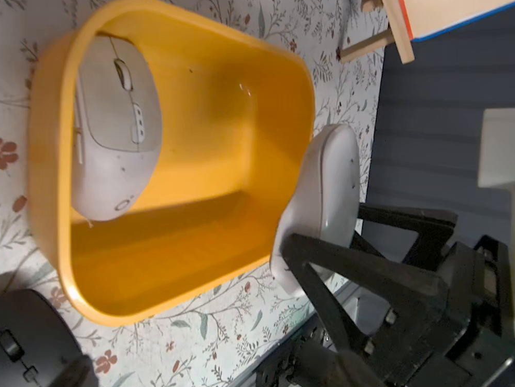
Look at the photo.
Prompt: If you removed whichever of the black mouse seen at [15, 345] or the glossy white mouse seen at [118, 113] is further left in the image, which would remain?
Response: the glossy white mouse

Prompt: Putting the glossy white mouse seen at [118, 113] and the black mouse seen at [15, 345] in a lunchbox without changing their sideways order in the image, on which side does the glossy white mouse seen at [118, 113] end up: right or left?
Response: right

